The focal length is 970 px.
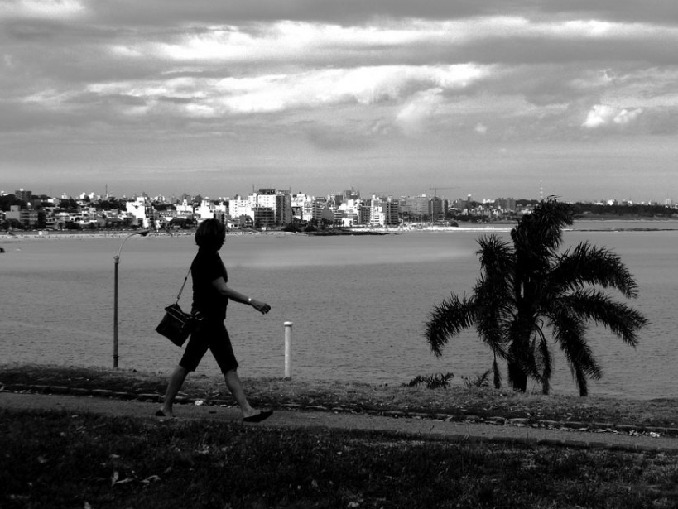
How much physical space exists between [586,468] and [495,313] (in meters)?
11.1

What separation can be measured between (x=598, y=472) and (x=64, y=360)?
95.1 feet

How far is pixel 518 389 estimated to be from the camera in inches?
739

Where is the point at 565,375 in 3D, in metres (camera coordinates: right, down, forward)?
(7.40, 3.95, 31.57)

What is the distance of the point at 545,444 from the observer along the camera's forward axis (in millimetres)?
8645

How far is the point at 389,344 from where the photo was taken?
40.5 m

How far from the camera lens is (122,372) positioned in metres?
15.4

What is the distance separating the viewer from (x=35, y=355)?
35.2 m

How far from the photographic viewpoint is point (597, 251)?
760 inches

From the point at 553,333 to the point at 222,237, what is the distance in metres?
11.7

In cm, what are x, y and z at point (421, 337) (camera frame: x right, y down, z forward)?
(372, 372, 4342)

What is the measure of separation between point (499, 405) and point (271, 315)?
139 ft

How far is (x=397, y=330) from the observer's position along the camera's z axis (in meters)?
46.0

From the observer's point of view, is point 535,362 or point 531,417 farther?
point 535,362

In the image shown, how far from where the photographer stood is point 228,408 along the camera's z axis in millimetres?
10700

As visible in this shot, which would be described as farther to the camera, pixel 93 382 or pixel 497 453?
pixel 93 382

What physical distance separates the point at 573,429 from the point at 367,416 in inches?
83.1

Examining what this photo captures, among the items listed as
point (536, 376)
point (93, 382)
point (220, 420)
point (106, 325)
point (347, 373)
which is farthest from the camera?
point (106, 325)

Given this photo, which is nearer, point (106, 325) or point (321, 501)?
point (321, 501)

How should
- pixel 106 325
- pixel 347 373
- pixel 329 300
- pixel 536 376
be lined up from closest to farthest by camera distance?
1. pixel 536 376
2. pixel 347 373
3. pixel 106 325
4. pixel 329 300

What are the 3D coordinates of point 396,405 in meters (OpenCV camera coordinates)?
(0.66, 1.74, 11.11)

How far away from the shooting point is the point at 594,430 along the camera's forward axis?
9744 mm

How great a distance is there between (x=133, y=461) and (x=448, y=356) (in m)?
29.7
